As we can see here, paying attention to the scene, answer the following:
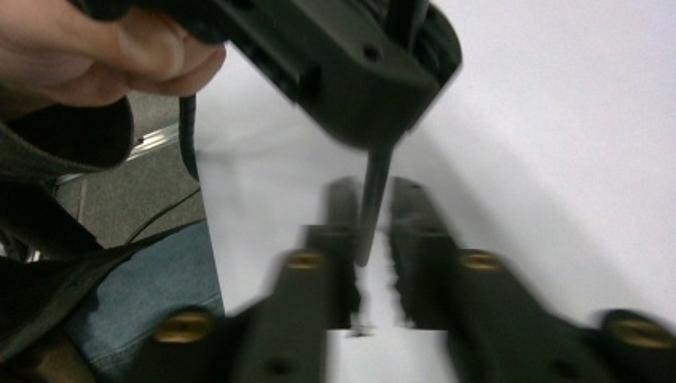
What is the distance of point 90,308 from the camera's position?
12.91 inches

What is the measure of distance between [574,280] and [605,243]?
28 mm

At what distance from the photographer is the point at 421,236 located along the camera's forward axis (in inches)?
2.99

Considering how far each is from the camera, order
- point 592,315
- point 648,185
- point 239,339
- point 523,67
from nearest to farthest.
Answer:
point 239,339 < point 592,315 < point 648,185 < point 523,67

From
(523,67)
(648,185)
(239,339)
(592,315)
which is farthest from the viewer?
(523,67)

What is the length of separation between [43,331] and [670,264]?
0.454 metres

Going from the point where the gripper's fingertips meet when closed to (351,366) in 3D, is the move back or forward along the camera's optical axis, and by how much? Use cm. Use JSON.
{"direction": "forward", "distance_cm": 6.1}

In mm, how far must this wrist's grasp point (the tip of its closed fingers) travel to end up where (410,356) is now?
99

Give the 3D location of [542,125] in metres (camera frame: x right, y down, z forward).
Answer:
(0.136, -0.044, 0.228)

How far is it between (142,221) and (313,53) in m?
1.239

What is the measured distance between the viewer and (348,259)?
7.9 centimetres

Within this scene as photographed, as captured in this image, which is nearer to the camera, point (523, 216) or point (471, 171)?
point (523, 216)

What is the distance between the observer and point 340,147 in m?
0.253

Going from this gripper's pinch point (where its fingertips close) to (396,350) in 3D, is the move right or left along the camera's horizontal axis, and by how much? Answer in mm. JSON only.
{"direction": "right", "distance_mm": 21}

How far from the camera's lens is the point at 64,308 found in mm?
325

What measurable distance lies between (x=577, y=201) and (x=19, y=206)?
537 mm

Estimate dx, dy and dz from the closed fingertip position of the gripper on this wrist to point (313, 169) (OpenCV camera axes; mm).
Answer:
(-26, -22, 135)

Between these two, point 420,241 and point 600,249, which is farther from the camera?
point 600,249

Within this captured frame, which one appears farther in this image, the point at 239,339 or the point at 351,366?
the point at 351,366

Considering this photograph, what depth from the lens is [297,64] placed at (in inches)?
2.59

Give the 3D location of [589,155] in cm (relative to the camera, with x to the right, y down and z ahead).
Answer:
(15.4, -2.2, 21.0)

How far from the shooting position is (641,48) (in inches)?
9.74

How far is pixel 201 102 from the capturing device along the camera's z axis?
12.41 inches

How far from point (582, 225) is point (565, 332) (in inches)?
6.54

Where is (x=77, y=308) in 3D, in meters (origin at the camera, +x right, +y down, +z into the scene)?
(-0.249, 0.113, 0.330)

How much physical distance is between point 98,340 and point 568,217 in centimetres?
38.3

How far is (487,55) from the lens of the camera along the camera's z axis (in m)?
0.275
